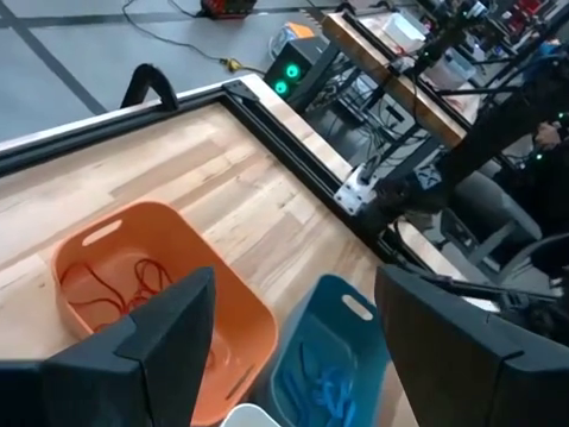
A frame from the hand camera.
Is the orange basket located at 194,253 left or right of the robot hand?

Left

Would a 0.1 m advance of the TCP along its approach vector fall short of the orange basket located at 194,253? True or false?

True

